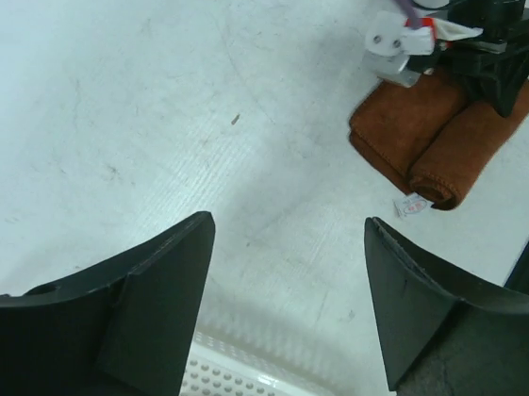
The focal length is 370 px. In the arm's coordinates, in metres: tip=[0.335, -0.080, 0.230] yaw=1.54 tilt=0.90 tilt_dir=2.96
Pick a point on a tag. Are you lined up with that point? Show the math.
Tag: pixel (411, 205)
Going straight down, the gripper lands at: (256, 197)
Gap right in the image ≈ 0.164 m
Gap up in the image ≈ -0.008 m
Image right, in the arm's axes = (cos(yaw), sin(yaw)) = (cos(1.54), sin(1.54)) = (0.031, 1.000)
Image up, in the arm's axes = (-sin(yaw), cos(yaw)) = (-1.000, 0.031)
Move = gap right × image right + gap up × image up = 0.164 × (0.031, 1.000) + (-0.008) × (-1.000, 0.031) = (0.013, 0.164) m
Target = tip + move = (0.335, -0.080) + (0.013, 0.164) = (0.348, 0.084) m
Distance to move = √(0.013² + 0.164²) = 0.165 m
Lined up (within 0.02 m)? 0.165 ≥ 0.02, so no
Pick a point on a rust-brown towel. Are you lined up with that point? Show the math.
Rust-brown towel: pixel (399, 120)
Going straight down, the gripper lands at: (256, 197)
Gap right in the image ≈ 0.145 m
Gap up in the image ≈ 0.080 m
Image right, in the arm's axes = (cos(yaw), sin(yaw)) = (cos(1.54), sin(1.54)) = (0.031, 1.000)
Image up, in the arm's axes = (-sin(yaw), cos(yaw)) = (-1.000, 0.031)
Move = gap right × image right + gap up × image up = 0.145 × (0.031, 1.000) + 0.080 × (-1.000, 0.031) = (-0.076, 0.147) m
Target = tip + move = (0.335, -0.080) + (-0.076, 0.147) = (0.259, 0.067) m
Distance to move = √((-0.076)² + 0.147²) = 0.165 m
Lined up (within 0.02 m)? 0.165 ≥ 0.02, so no
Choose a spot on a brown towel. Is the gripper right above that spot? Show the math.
Brown towel: pixel (438, 152)
Going straight down, the gripper lands at: (256, 197)
Gap right in the image ≈ 0.172 m
Gap up in the image ≈ 0.046 m
Image right, in the arm's axes = (cos(yaw), sin(yaw)) = (cos(1.54), sin(1.54)) = (0.031, 1.000)
Image up, in the arm's axes = (-sin(yaw), cos(yaw)) = (-1.000, 0.031)
Move = gap right × image right + gap up × image up = 0.172 × (0.031, 1.000) + 0.046 × (-1.000, 0.031) = (-0.041, 0.173) m
Target = tip + move = (0.335, -0.080) + (-0.041, 0.173) = (0.294, 0.093) m
Distance to move = √((-0.041)² + 0.173²) = 0.178 m
Lined up (within 0.02 m)? 0.178 ≥ 0.02, so no
